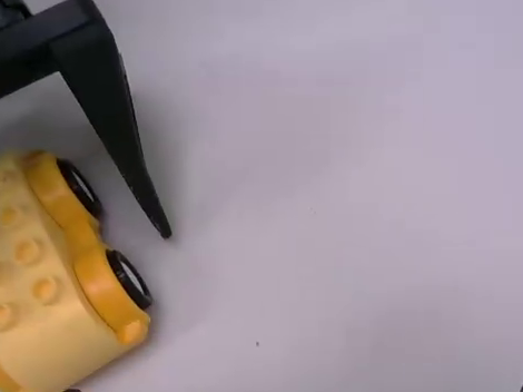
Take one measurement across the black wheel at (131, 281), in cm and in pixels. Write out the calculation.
Physical size ≈ 2.6 cm
Edges: (110, 250), (148, 306)
Size in pixels = √((148 − 110)² + (306 − 250)²) = 68 px
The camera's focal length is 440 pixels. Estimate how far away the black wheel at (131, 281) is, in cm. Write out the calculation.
Depth = focal length × physical size ÷ size in pixels = 440 × 2.6 ÷ 68 = 16.8 cm
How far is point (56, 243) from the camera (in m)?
0.153
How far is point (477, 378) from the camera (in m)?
0.173
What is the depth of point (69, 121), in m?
0.212
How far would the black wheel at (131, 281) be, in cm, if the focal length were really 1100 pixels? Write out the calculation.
Depth = focal length × physical size ÷ size in pixels = 1100 × 2.6 ÷ 68 = 42.1 cm
